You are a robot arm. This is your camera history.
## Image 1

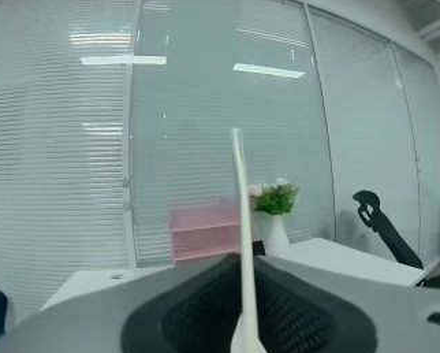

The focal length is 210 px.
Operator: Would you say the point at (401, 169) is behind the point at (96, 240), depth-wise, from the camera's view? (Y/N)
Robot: Y
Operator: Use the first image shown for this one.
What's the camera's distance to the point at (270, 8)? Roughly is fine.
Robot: It's roughly 105 centimeters from the lens.
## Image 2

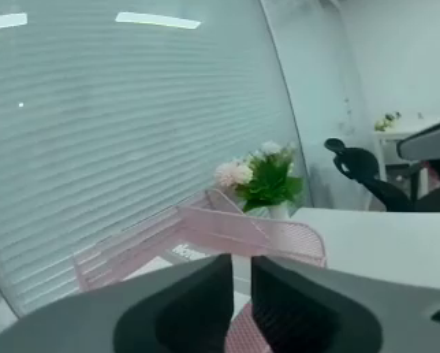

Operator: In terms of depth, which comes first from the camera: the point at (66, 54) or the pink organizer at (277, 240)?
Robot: I'd say the pink organizer at (277, 240).
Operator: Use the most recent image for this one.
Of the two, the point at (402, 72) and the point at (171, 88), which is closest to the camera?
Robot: The point at (171, 88), by the look of it.
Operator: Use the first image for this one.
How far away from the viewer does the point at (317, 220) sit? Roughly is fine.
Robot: Somewhere near 107 centimeters.
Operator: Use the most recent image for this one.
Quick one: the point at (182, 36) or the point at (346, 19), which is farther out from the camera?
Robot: The point at (346, 19) is deeper.
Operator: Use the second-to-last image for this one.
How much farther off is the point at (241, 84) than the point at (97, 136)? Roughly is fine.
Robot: I'd say 16 centimeters.
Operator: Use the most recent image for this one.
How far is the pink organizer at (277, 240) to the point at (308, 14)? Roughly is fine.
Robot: Looks like 160 centimeters.
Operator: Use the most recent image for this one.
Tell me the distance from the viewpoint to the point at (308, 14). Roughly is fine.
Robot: 112 centimeters from the camera.
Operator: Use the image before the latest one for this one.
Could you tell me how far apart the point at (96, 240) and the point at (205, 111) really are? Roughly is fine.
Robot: My estimate is 75 centimeters.
